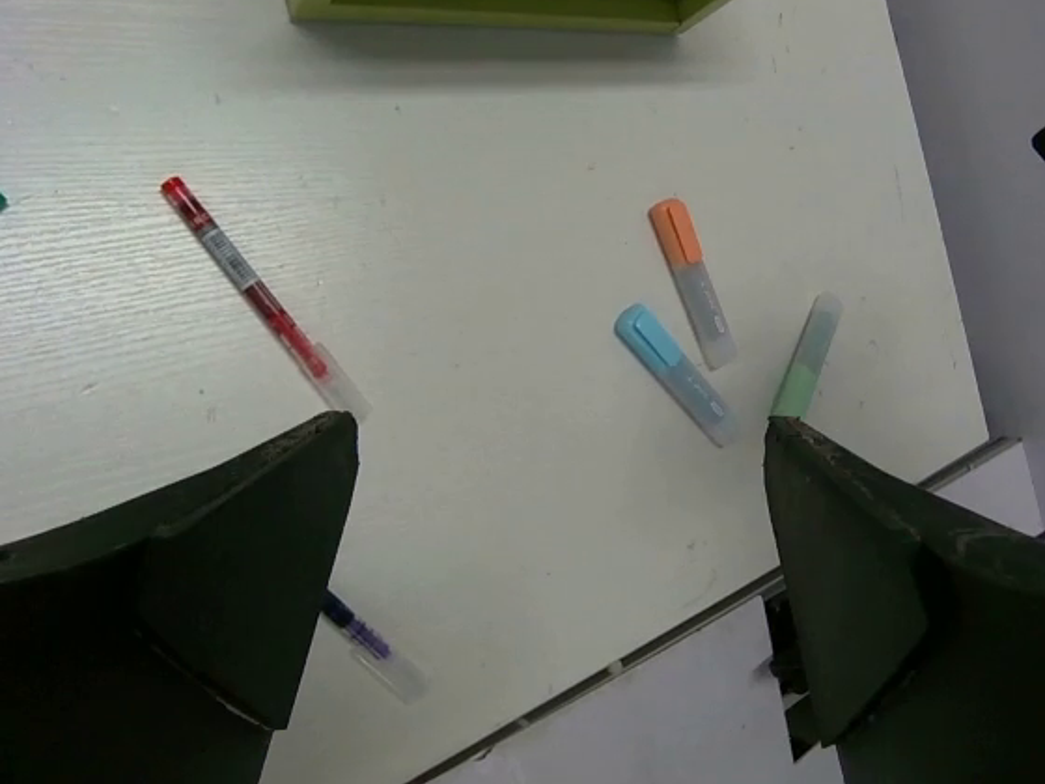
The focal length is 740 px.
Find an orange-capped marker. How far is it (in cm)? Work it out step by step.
Pixel: (691, 280)
Edge pixels: (663, 200), (726, 362)
Span in pixels = sqrt((726 - 663)**2 + (362 - 200)**2) = 174 px
Physical span ~ 12.0 cm
Depth = focal length * physical span / span in pixels = 740 * 12.0 / 174 = 51.0 cm
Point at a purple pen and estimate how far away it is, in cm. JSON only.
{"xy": [364, 641], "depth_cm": 35.7}
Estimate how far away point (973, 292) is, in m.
0.731
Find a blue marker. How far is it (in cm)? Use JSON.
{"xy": [672, 370], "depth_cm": 47.3}
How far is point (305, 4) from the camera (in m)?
0.362
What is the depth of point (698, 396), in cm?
48.6
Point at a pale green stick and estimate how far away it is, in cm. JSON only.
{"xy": [807, 359], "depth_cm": 55.7}
